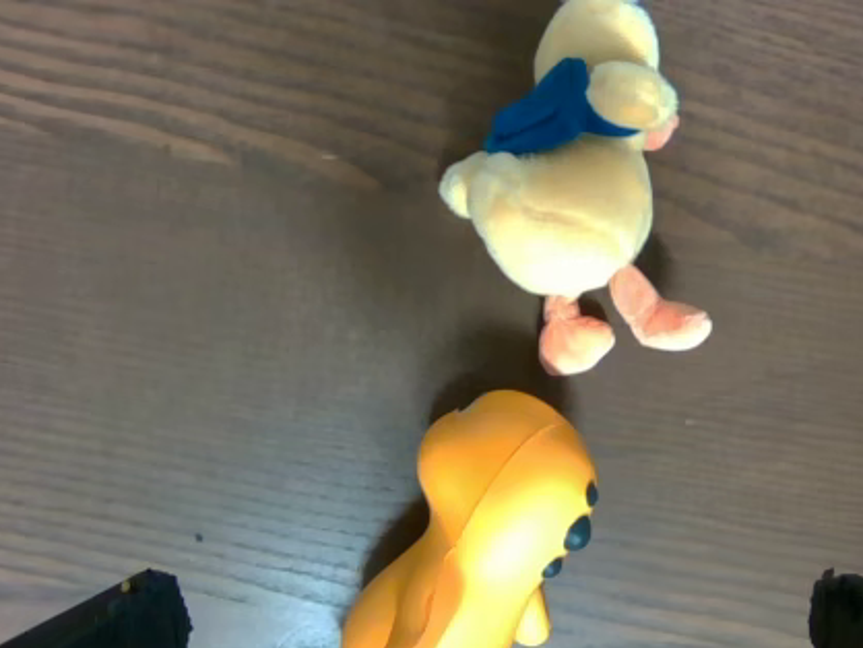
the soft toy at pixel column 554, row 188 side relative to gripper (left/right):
right
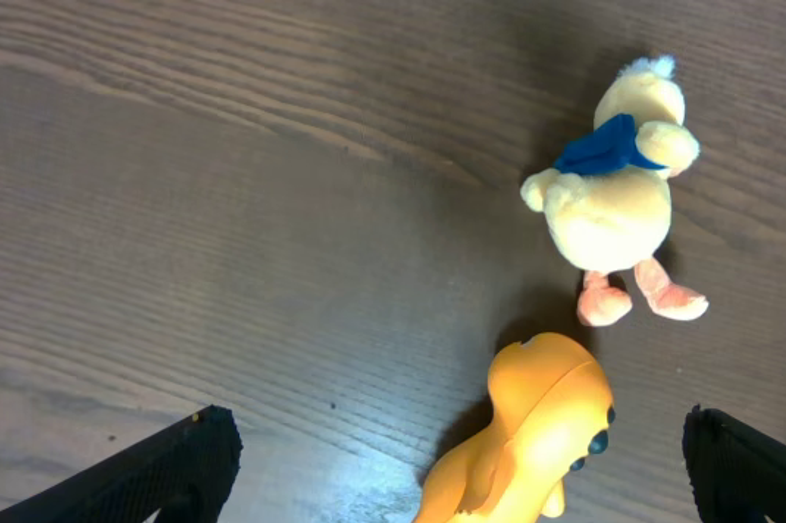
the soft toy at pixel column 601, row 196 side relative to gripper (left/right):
right
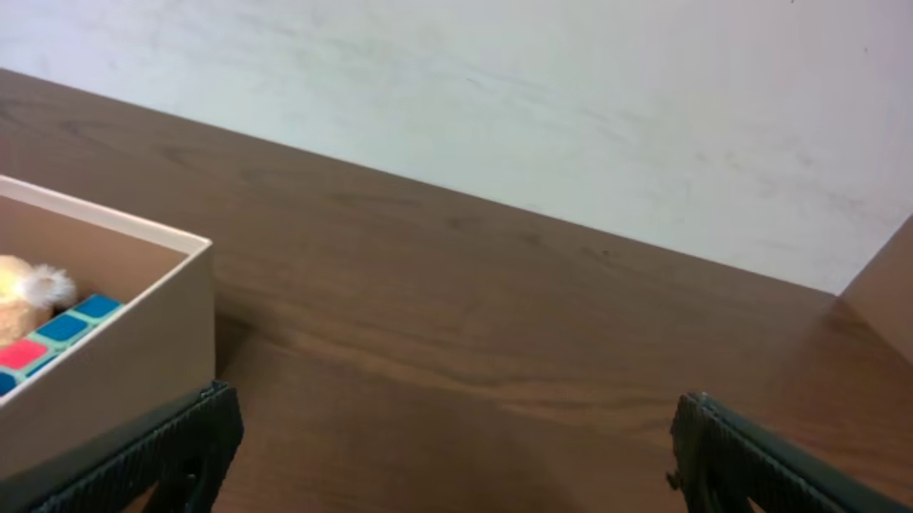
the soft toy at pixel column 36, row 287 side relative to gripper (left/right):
left
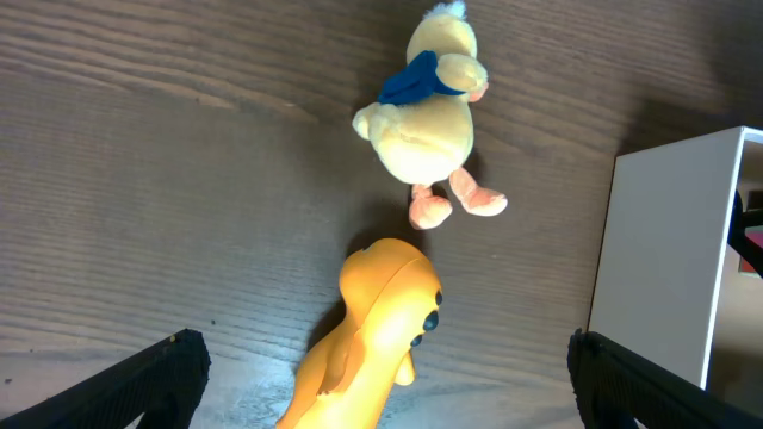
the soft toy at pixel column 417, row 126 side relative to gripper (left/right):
right
